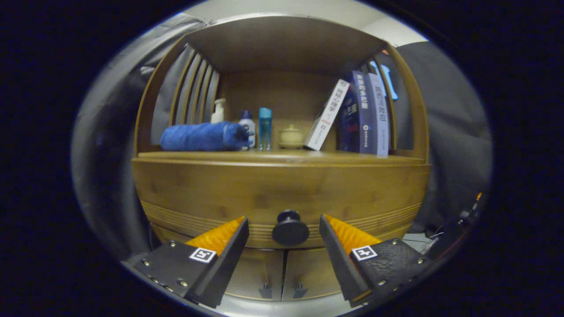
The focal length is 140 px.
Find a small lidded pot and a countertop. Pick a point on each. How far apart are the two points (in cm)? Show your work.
Small lidded pot: at (291, 136), depth ~ 39.8 cm
Countertop: at (282, 157), depth ~ 15.6 cm
Offset across the image ~ 8.3 cm
Depth offset = 39.8 - 15.6 = 24.2 cm
Distance = sqrt(offset across the image**2 + depth offset**2) = sqrt(8.3**2 + 24.2**2) = 25.6 cm
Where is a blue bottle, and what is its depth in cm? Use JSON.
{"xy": [265, 129], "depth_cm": 41.4}
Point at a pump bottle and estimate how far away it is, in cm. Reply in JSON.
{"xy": [217, 111], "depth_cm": 39.1}
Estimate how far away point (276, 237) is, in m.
0.12
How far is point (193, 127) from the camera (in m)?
0.21
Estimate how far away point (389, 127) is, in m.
0.27
